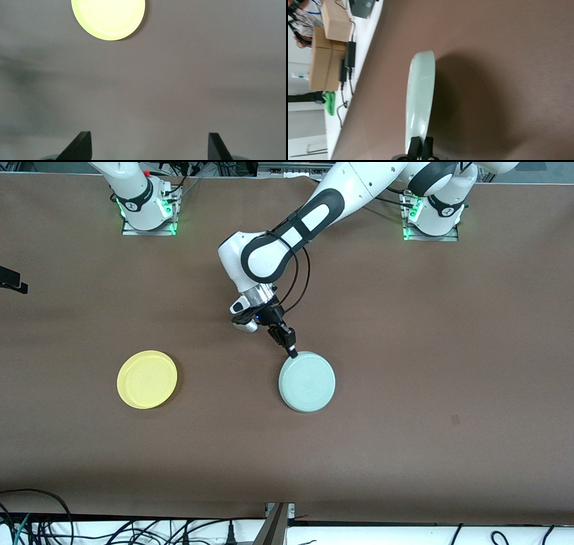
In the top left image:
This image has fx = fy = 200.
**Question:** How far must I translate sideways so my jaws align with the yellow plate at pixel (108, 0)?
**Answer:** 127 mm to the left

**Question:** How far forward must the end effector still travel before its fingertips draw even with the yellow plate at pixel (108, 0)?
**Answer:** 354 mm

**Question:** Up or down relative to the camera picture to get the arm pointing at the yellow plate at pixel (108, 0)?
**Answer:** up

